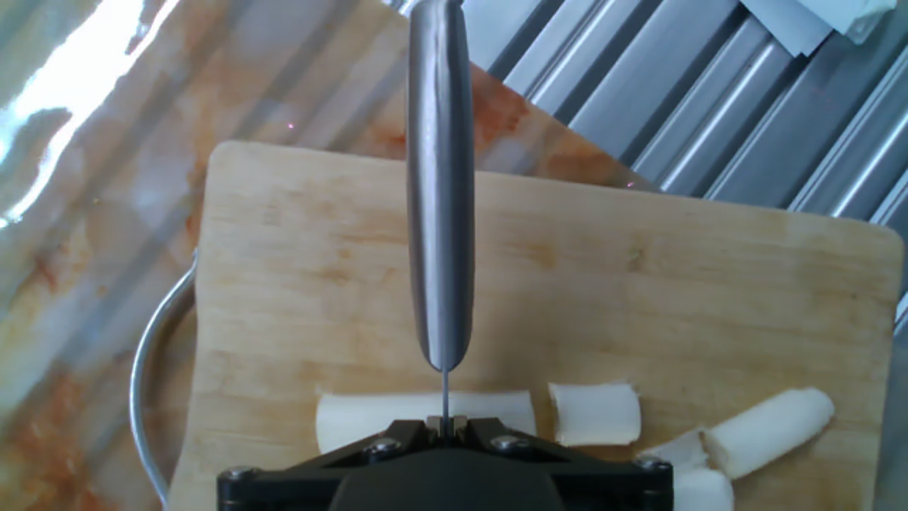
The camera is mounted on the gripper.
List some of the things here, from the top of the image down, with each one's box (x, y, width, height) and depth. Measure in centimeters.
1. wooden cutting board: [170, 143, 732, 368], 30.7 cm
2. white vegetable piece: [549, 383, 92, 63], 28.9 cm
3. white vegetable piece: [705, 388, 129, 92], 29.1 cm
4. white vegetable piece: [316, 390, 220, 63], 28.3 cm
5. white vegetable piece: [641, 429, 67, 47], 29.7 cm

